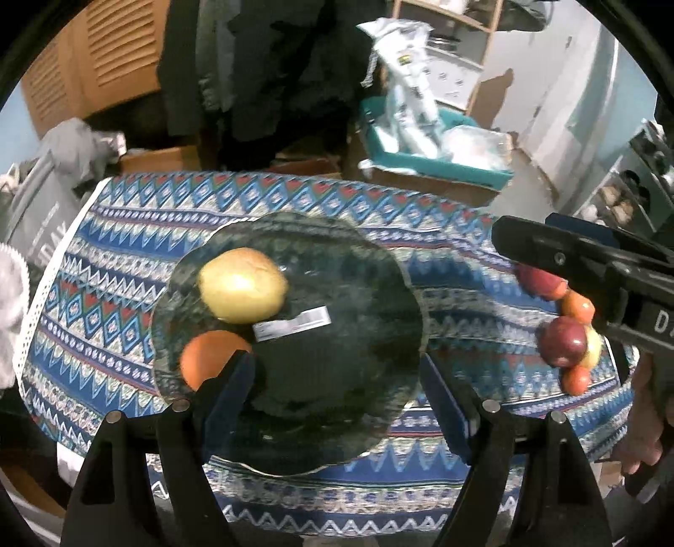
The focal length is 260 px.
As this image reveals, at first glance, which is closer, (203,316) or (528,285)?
(203,316)

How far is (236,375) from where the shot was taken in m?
0.093

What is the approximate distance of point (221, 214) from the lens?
0.303 m

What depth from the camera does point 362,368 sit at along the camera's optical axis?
23.6cm

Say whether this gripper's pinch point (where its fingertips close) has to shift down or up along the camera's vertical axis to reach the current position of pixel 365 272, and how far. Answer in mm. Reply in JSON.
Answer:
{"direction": "up", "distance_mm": 46}

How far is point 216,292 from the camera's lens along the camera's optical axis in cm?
20.6

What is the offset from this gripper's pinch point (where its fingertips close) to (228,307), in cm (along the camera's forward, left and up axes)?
(8.0, 9.3, 1.4)

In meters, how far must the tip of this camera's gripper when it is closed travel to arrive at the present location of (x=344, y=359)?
0.117

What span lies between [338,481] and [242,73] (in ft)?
1.997

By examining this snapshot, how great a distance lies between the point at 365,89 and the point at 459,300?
501mm

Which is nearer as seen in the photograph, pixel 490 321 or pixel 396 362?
pixel 396 362

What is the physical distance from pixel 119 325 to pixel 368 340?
0.290 metres

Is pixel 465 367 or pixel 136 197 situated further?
pixel 136 197

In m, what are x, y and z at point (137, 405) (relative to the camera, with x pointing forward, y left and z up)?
(0.185, 0.202, -0.125)

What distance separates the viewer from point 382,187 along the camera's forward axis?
0.335 metres

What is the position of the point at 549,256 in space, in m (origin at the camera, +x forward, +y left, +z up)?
(0.073, -0.082, 0.011)

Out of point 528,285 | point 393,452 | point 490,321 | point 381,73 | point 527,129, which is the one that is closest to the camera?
point 393,452

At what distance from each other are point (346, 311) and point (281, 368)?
88 millimetres

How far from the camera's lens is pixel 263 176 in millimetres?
321

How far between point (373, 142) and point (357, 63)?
0.608 ft

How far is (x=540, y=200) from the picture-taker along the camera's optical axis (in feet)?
3.638

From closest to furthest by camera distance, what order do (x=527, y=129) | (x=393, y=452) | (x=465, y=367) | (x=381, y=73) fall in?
(x=393, y=452)
(x=465, y=367)
(x=381, y=73)
(x=527, y=129)

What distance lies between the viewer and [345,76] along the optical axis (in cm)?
41.9

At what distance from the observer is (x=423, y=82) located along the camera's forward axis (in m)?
0.464

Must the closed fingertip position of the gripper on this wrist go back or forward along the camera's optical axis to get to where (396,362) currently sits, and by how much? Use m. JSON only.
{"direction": "forward", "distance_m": 0.096}

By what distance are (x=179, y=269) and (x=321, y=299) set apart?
152 millimetres

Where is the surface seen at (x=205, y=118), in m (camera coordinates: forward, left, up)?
(0.438, 0.291, 0.371)
